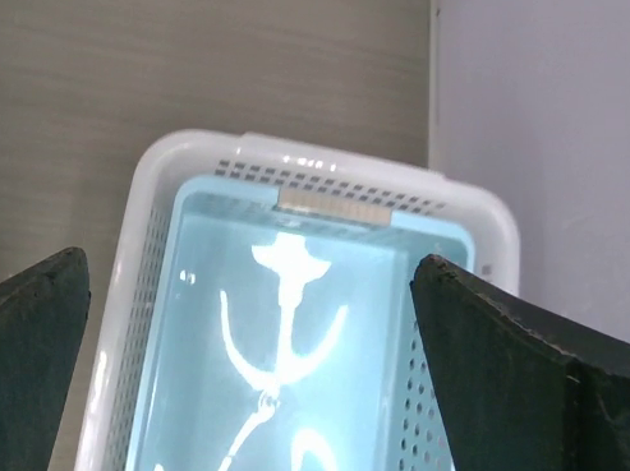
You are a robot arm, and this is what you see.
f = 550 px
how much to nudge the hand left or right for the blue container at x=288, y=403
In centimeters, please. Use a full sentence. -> Compared with the fingertips, the blue container at x=288, y=403 sits off to the side by 2.5 centimeters right.
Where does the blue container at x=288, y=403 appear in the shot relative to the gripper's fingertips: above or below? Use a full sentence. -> The blue container at x=288, y=403 appears below the gripper's fingertips in the shot.
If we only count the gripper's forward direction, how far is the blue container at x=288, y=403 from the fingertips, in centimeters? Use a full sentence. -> Looking down the gripper's axis, the fingertips are behind the blue container at x=288, y=403 by 7.0 centimeters.
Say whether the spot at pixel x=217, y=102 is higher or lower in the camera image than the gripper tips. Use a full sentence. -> The spot at pixel x=217, y=102 is higher in the camera image.
